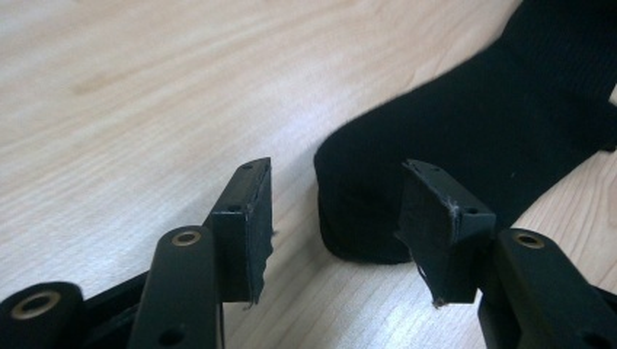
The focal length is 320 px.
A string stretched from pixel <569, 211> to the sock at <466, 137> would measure 6.6 cm.
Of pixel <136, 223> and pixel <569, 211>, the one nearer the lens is pixel <136, 223>.
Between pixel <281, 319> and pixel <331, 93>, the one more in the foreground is pixel <281, 319>.
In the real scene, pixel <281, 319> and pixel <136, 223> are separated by 7.0 cm, point to point.
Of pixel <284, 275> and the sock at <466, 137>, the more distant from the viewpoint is the sock at <466, 137>.
